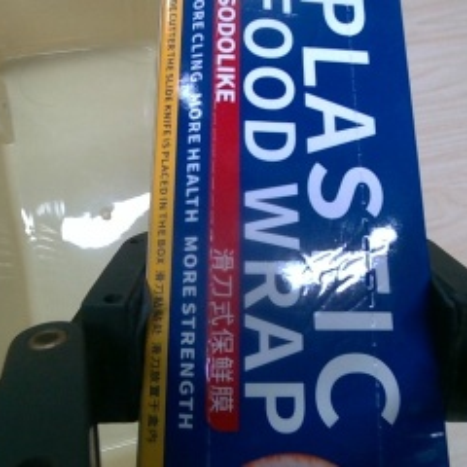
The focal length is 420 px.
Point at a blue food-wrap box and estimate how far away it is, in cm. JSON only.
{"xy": [290, 382], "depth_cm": 7.6}
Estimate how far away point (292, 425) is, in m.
0.07
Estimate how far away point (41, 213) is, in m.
0.34
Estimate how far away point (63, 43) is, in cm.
35.0
